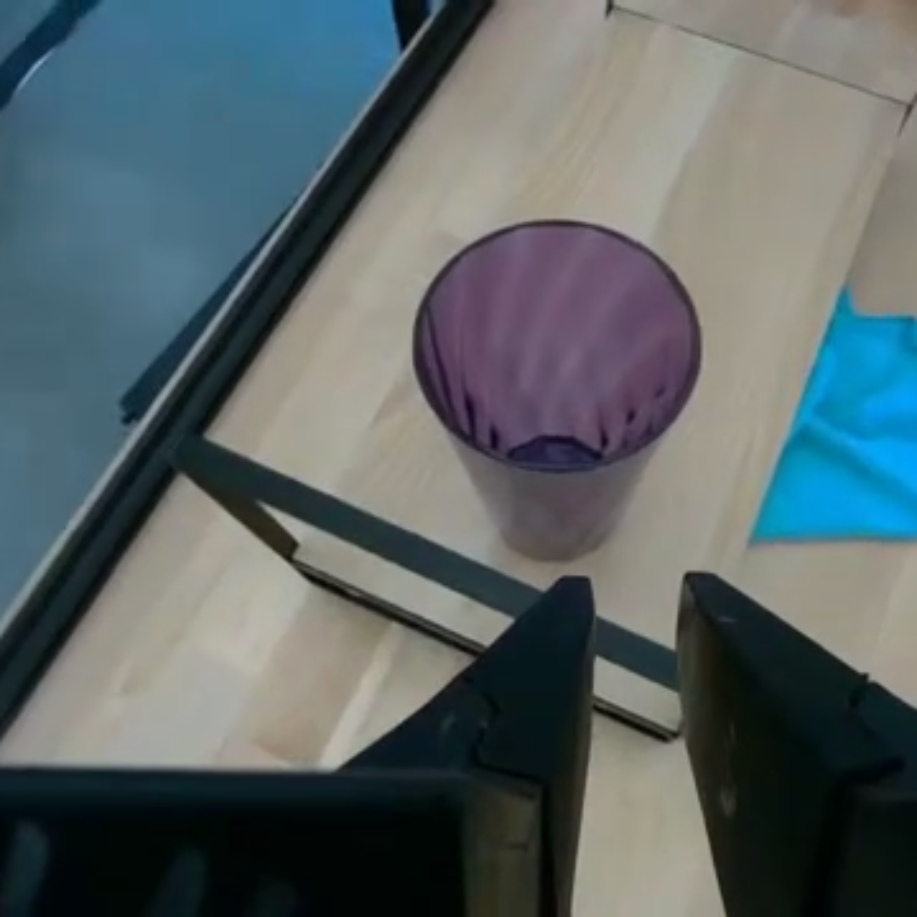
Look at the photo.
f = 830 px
[request] how far till the fingertips are even with the purple tumbler
Reply in plain English.
[reply] 8.5 inches from the fingertips.
[request] Is the purple tumbler left or right of the gripper, and by how much? Reply in plain English.
[reply] About 0.5 inches left.
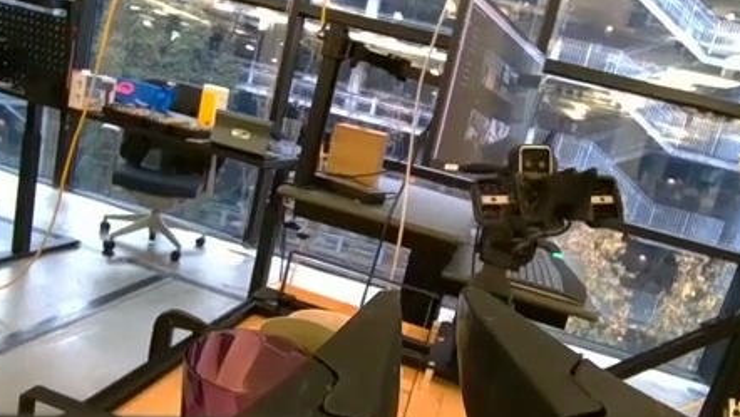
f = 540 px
[request] how far till the fingertips are even with the purple tumbler
Reply in plain English.
[reply] 9.6 inches from the fingertips.
[request] Is the purple tumbler left or right of the gripper, and by how much? Reply in plain English.
[reply] About 4.5 inches left.
